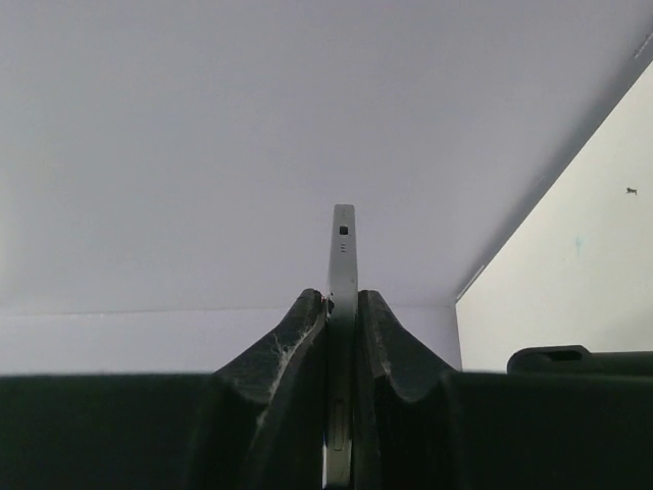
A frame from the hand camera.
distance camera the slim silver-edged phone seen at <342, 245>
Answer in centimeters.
That's 13.5 cm.
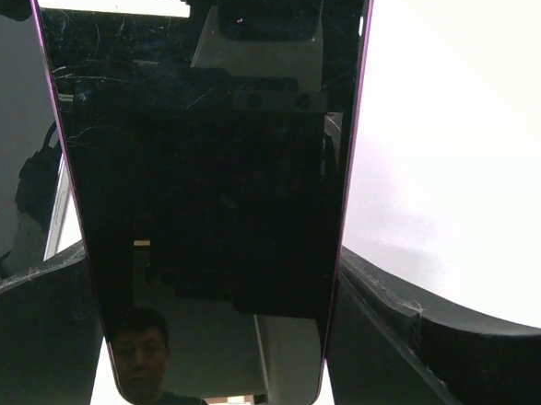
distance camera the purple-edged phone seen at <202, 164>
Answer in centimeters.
That's 9.1 cm.
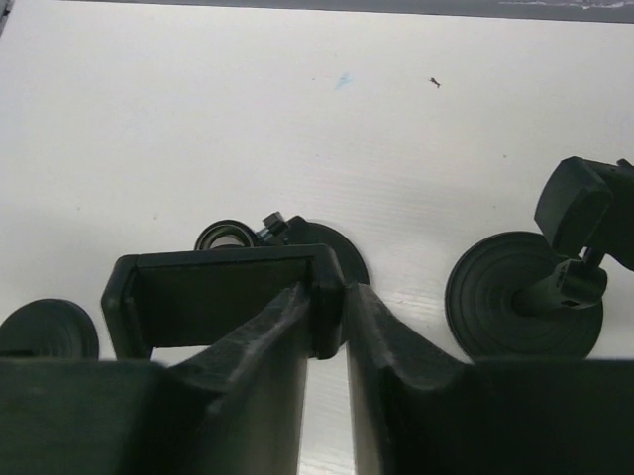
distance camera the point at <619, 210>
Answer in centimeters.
That's 12.0 cm.
